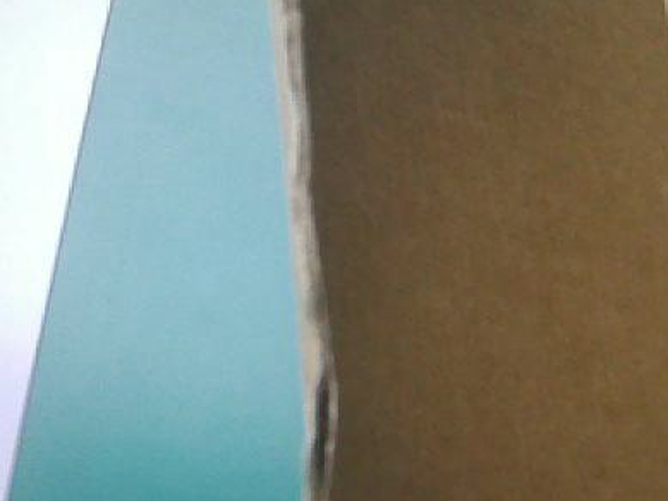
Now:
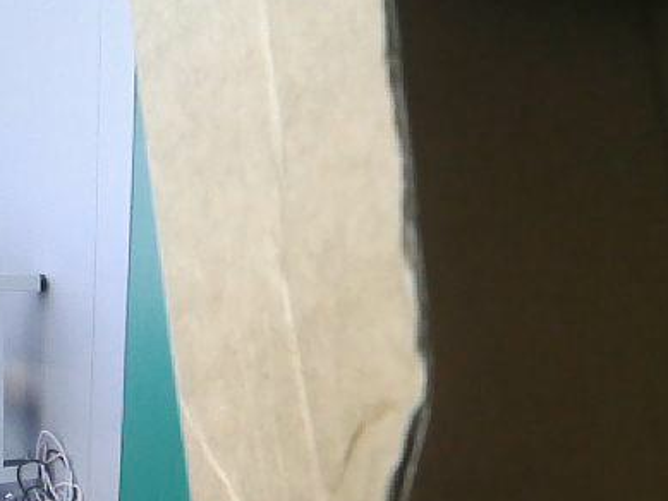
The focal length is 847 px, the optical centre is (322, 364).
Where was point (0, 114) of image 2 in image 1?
out of view
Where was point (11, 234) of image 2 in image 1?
out of view
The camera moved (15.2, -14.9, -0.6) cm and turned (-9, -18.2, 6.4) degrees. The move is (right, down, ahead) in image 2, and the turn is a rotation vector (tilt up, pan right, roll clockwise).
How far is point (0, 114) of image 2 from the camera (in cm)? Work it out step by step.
Same point in image 1: out of view, so can't triangulate
Depth ~ 299.9 cm
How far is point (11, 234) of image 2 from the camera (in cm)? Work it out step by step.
Same point in image 1: out of view, so can't triangulate
Depth ~ 300.3 cm
